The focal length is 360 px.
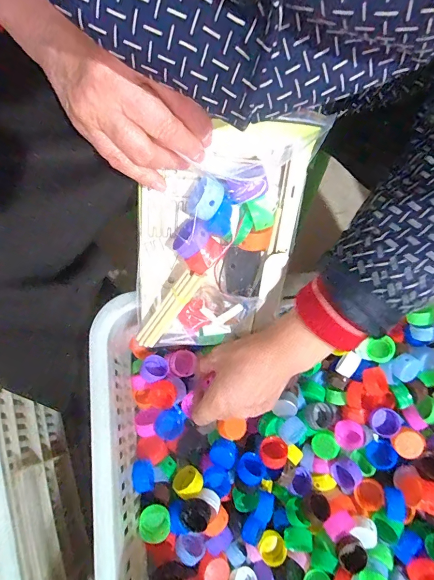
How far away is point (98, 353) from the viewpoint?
1.129 feet

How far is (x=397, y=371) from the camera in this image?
17.43 inches

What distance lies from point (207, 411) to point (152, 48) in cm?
30.8

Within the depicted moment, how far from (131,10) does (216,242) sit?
0.533 ft

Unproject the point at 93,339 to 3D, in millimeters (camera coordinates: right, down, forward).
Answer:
(-118, 47, 346)

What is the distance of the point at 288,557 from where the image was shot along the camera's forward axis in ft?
1.424

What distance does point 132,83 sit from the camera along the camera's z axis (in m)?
0.217

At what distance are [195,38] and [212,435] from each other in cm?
40.3

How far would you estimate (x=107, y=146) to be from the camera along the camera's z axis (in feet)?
0.796

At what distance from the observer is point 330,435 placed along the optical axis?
17.25 inches

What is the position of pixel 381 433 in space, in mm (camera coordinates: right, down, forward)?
(195, 170, 431)

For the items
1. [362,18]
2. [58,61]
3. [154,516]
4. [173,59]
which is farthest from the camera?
[154,516]

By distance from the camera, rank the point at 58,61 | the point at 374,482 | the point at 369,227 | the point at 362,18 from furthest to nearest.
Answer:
1. the point at 374,482
2. the point at 369,227
3. the point at 58,61
4. the point at 362,18

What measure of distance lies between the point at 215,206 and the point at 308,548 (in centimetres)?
40.3

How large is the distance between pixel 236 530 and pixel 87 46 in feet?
1.594

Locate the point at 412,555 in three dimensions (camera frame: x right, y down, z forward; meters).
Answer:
(0.215, 0.291, 0.398)

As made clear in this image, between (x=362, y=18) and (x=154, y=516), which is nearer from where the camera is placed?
(x=362, y=18)

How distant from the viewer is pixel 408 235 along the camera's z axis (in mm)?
266

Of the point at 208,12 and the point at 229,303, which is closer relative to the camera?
the point at 208,12

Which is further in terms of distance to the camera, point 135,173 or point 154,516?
point 154,516

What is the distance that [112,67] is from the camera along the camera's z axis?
0.689ft

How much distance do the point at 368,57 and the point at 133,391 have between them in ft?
1.339

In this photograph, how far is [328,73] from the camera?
0.657ft
